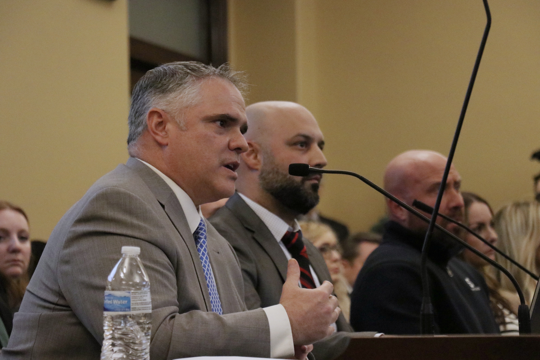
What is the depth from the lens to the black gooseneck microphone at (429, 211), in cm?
390.2
